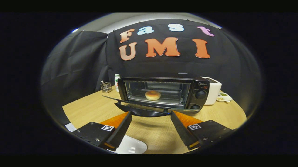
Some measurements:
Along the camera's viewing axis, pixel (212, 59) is 21.4 inches out.
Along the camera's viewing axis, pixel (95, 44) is 28.5 inches out.
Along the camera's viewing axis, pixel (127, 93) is 12.2 inches out.
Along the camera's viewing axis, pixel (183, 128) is 3.0 inches out.
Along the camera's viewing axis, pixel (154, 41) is 27.3 inches out.
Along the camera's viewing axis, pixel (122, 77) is 11.1 inches out.
